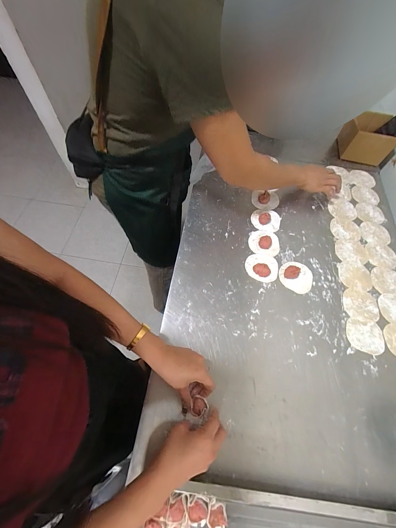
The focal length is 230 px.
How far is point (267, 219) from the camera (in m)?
0.643
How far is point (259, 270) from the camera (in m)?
0.575
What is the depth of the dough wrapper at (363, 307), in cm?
54.8
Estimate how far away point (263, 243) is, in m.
0.610
